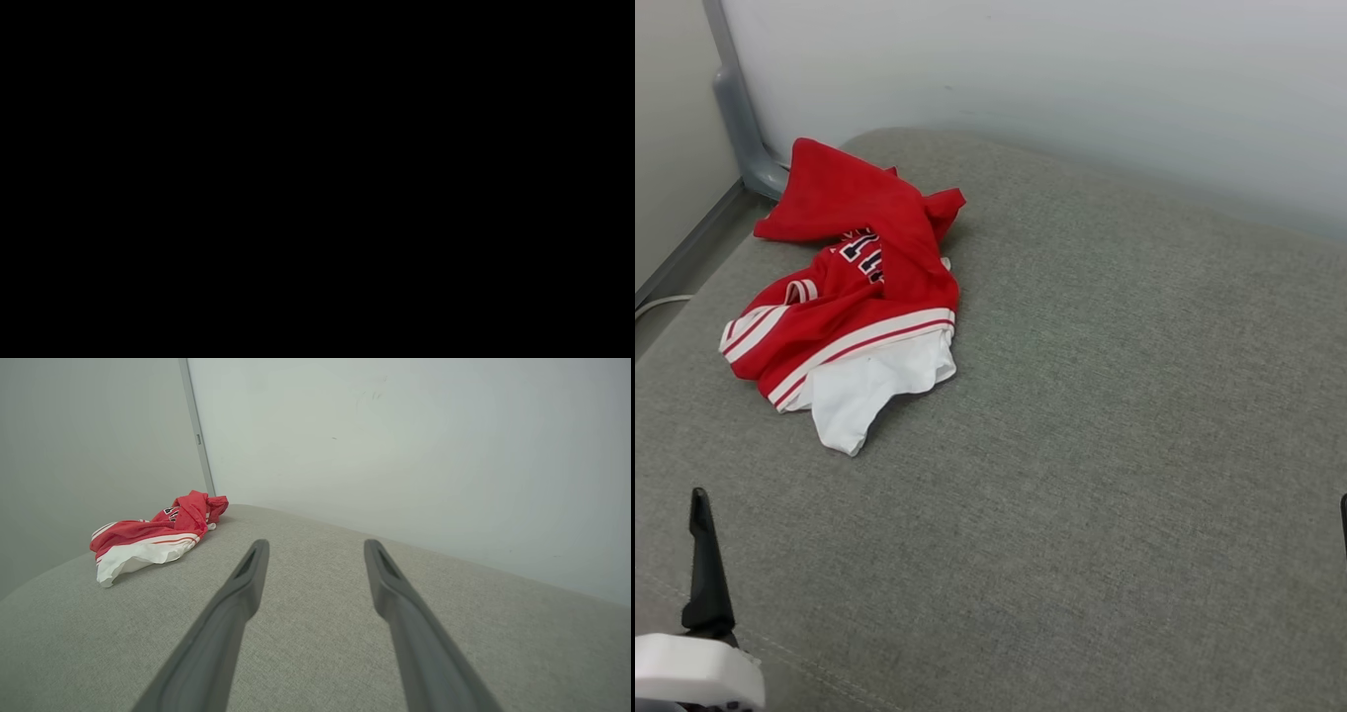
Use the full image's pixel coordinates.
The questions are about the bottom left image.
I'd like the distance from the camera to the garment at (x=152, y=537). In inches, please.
About 16.5 in.

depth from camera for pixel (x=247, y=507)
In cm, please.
About 65.9 cm.

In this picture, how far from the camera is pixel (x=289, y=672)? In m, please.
About 0.215 m.

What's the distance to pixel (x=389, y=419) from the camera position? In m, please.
About 0.525 m.

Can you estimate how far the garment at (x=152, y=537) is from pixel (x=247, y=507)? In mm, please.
About 271 mm.

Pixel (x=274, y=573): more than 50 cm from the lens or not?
No.

